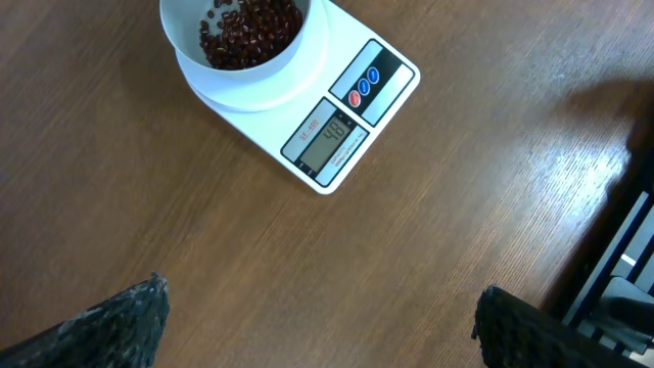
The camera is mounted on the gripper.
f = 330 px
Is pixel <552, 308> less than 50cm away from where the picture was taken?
Yes

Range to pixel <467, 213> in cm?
31.7cm

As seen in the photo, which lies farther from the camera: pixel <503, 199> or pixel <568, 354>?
Pixel <503, 199>

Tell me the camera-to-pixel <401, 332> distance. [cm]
30.7cm

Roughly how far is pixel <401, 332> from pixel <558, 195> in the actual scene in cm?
19.9cm

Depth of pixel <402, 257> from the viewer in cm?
31.5cm

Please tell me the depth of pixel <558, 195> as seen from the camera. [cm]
31.5cm

